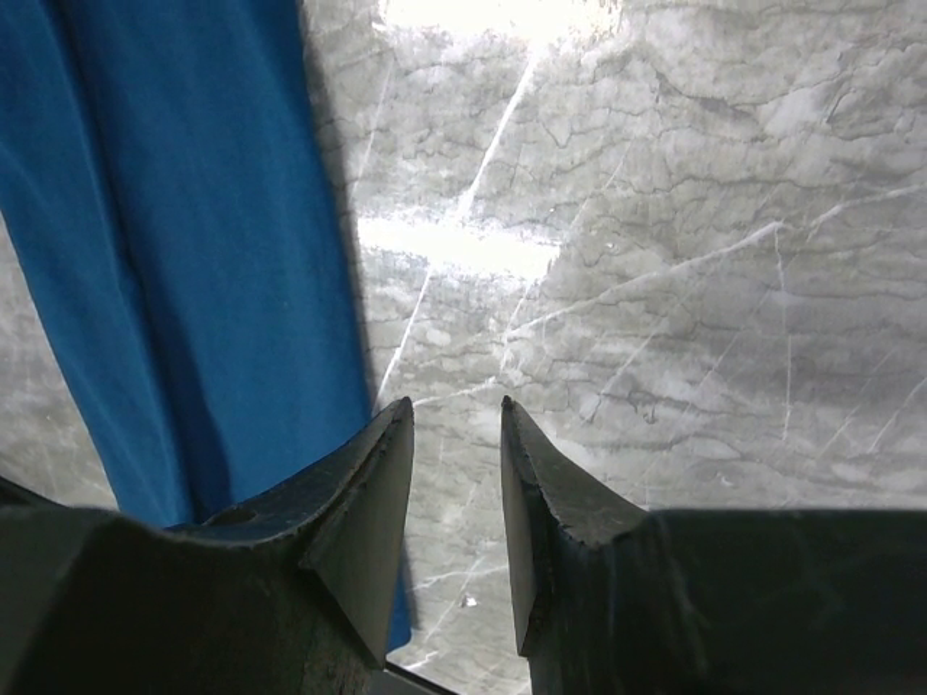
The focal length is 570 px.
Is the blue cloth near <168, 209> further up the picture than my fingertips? Yes.
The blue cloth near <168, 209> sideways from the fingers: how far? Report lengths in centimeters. 13 cm left.
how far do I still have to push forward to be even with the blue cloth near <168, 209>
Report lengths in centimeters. Approx. 12 cm.
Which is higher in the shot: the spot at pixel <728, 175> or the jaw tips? The spot at pixel <728, 175>.
